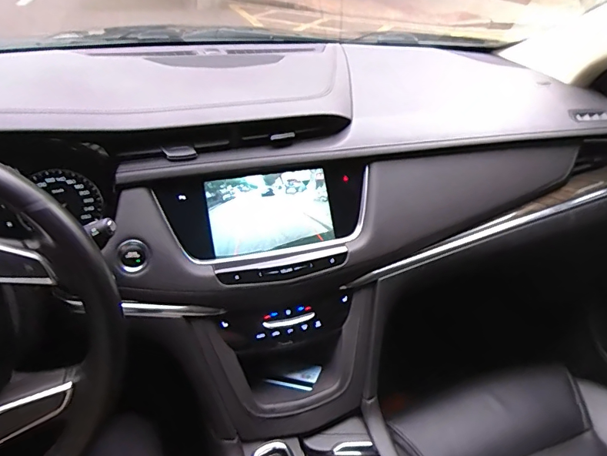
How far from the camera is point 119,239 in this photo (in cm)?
55.4

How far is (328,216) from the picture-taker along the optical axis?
2.125 ft

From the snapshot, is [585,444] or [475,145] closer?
[475,145]

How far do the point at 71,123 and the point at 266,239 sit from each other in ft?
0.905

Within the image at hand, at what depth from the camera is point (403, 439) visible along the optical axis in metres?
0.757

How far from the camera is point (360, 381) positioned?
646 mm

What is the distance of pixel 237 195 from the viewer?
61.3 cm

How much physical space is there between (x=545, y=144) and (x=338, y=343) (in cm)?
48.8

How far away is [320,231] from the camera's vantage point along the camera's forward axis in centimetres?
64.0

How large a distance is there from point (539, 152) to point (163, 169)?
60.9cm

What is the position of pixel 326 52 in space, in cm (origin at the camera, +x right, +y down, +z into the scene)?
(5.0, -37.9, 96.1)

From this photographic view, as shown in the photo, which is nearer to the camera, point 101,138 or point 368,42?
point 101,138

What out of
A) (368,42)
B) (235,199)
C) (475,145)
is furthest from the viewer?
(368,42)

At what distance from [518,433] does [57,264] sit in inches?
31.90

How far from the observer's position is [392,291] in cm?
66.3

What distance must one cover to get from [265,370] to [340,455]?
154 mm

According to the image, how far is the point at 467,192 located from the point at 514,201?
88 millimetres

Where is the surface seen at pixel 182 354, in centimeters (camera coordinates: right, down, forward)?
(-16.3, 17.1, 59.8)

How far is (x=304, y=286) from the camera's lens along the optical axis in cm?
60.5

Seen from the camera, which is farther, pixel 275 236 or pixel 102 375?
pixel 275 236

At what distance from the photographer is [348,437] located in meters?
0.622

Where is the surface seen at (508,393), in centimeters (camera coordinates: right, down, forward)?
(40.0, 32.3, 87.1)

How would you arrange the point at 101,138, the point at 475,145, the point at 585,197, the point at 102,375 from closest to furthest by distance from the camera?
the point at 102,375 < the point at 101,138 < the point at 475,145 < the point at 585,197
